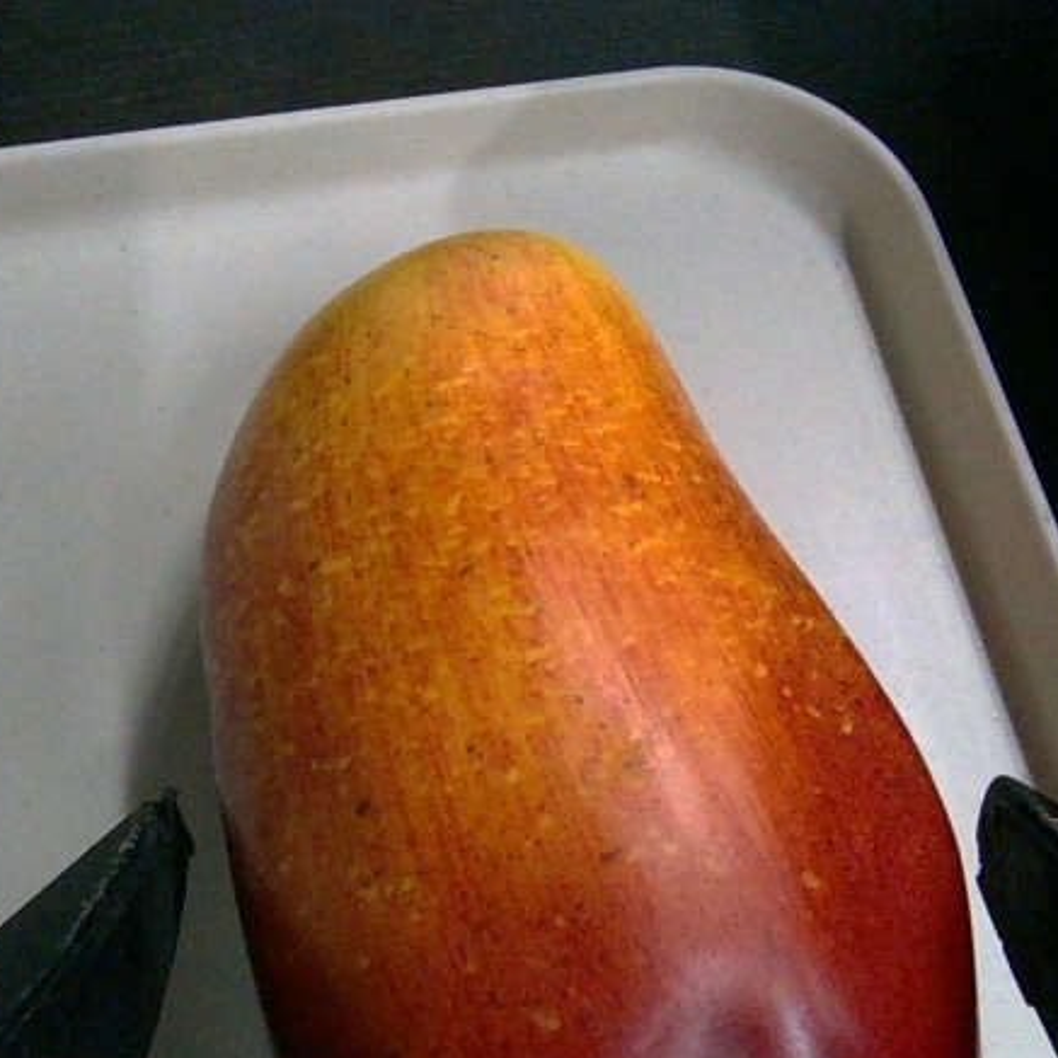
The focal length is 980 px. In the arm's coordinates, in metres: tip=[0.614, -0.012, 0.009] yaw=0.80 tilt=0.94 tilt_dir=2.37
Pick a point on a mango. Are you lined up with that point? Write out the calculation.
Mango: pixel (565, 727)
Spot straight below the gripper: (576, 823)
Offset right in the image ≈ -0.002 m
Offset up in the image ≈ 0.001 m
Image right, in the arm's axes = (cos(yaw), sin(yaw)) = (cos(0.80), sin(0.80)) = (0.697, 0.717)
Image up, in the arm's axes = (-sin(yaw), cos(yaw)) = (-0.717, 0.697)
Move = offset right * image right + offset up * image up = -0.002 * (0.697, 0.717) + 0.001 * (-0.717, 0.697) = (-0.002, -0.001) m
Goal = tip + move = (0.614, -0.012) + (-0.002, -0.001) = (0.612, -0.013) m
Length of the move = sqrt((-0.002)^2 + (-0.001)^2) = 0.002 m
Lined up (within 0.02 m)? 0.002 < 0.02, so yes
